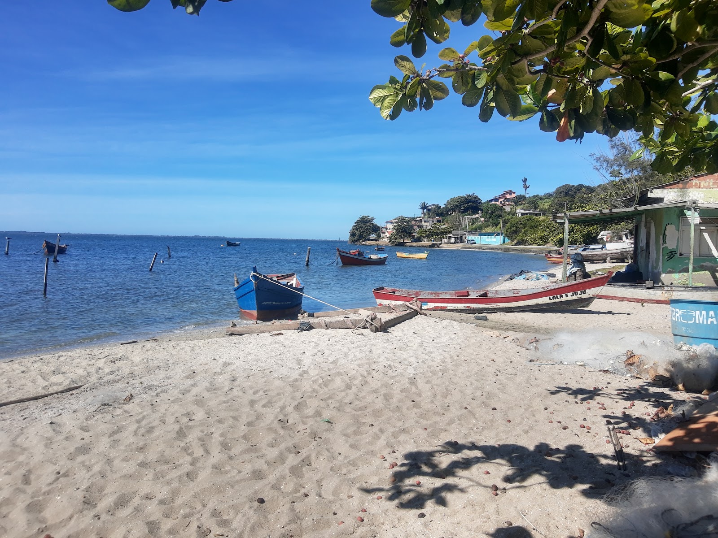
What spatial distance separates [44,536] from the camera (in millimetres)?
2865

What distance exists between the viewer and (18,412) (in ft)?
17.5

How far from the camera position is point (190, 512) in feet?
10.3

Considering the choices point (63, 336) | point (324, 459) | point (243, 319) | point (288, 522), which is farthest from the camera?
point (243, 319)

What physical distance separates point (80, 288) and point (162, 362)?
19242 mm

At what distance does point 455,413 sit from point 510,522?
6.76ft

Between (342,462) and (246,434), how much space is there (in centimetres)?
113

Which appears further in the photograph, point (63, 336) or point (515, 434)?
point (63, 336)

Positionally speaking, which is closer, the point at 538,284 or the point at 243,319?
the point at 243,319

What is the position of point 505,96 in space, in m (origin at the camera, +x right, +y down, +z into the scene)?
(0.93, -1.10, 2.67)

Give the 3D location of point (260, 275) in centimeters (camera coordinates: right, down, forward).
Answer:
(-345, 23, 1472)

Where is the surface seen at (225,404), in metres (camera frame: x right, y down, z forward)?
(-1.66, 1.69, 5.25)

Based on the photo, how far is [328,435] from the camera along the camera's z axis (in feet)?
14.5

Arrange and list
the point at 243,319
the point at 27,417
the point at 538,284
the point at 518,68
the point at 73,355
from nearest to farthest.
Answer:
the point at 518,68, the point at 27,417, the point at 73,355, the point at 243,319, the point at 538,284

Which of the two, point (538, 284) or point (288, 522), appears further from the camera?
point (538, 284)

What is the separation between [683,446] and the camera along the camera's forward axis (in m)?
3.40

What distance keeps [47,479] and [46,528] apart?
0.73 metres

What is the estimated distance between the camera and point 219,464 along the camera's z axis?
149 inches

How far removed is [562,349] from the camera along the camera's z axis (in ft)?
24.7

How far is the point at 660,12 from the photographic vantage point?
2367 millimetres

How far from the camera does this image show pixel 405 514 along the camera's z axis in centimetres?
313

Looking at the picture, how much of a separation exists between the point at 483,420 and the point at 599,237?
4170cm

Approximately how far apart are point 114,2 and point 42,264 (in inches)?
1998
